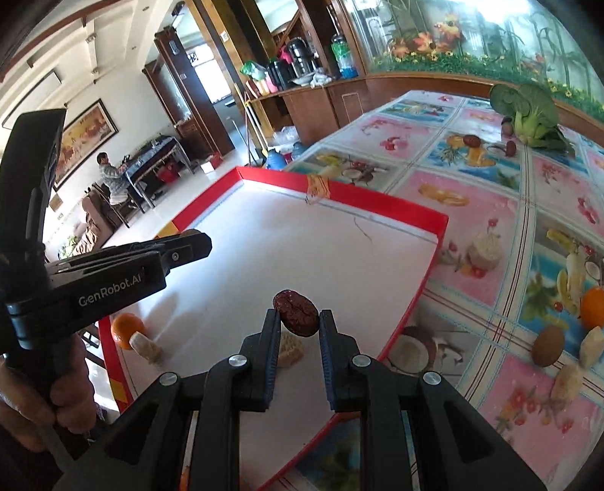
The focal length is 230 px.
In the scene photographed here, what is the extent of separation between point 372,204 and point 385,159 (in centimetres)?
12.1

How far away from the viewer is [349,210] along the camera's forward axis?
0.676ft

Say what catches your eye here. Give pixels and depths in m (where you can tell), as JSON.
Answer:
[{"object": "brown fruit", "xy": [548, 346]}, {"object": "orange", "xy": [125, 330], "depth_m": 0.151}, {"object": "wrinkled dark-red date", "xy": [296, 311], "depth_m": 0.119}, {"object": "table", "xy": [491, 196], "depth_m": 0.169}, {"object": "leafy green veg", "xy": [529, 112]}, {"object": "pale chunk", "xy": [146, 347], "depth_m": 0.141}]

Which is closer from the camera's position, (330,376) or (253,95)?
(330,376)

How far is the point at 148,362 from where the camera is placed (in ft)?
0.50

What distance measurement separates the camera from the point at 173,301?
194 millimetres

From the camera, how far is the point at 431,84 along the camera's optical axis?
833 mm

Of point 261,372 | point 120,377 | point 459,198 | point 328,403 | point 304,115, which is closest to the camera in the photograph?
point 261,372

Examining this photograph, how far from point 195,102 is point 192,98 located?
86 millimetres

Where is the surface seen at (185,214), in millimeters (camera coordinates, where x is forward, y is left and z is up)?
(260, 142, 39)

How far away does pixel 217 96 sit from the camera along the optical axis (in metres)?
3.88

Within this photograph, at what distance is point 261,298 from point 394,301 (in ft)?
0.31

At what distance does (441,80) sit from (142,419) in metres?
1.35

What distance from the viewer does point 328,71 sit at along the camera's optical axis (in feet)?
3.85

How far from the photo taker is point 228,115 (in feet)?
12.76

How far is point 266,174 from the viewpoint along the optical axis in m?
0.26

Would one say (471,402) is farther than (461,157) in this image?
No

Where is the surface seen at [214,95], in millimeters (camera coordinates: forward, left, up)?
(3773, 1750, 3038)
